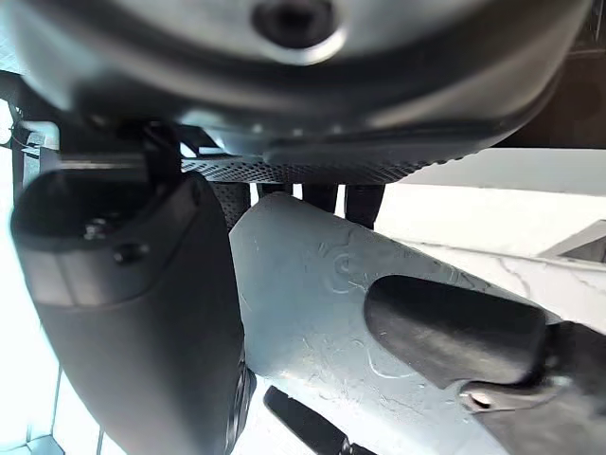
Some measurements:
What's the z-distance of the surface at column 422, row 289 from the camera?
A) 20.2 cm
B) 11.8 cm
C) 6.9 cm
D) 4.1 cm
C) 6.9 cm
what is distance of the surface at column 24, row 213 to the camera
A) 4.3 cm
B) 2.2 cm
A) 4.3 cm
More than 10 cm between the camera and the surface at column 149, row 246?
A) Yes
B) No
B) No
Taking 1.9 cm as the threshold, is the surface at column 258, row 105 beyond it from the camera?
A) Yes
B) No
A) Yes
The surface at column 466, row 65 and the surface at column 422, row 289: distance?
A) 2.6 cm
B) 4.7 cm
B) 4.7 cm
